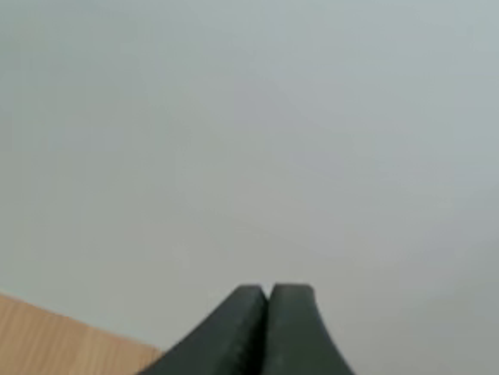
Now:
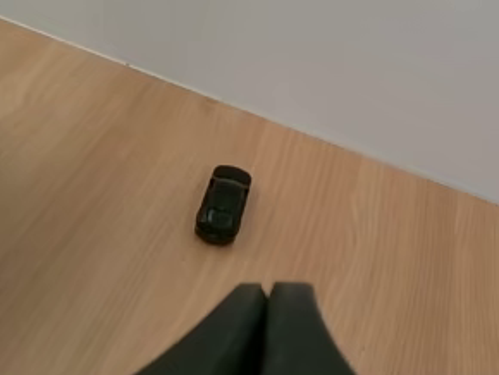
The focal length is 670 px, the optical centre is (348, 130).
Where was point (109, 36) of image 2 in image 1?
out of view
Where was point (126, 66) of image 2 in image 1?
out of view
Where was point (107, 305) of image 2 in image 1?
out of view
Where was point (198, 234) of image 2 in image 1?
out of view
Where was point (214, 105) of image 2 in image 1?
out of view
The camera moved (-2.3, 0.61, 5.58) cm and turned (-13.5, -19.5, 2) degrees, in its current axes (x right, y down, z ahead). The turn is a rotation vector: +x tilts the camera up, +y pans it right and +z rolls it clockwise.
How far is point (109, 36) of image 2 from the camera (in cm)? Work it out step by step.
Match in image 1: out of view, so can't triangulate
Estimated depth ≈ 52.2 cm
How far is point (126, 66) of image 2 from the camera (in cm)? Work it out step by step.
Match in image 1: out of view, so can't triangulate
Estimated depth ≈ 53.4 cm
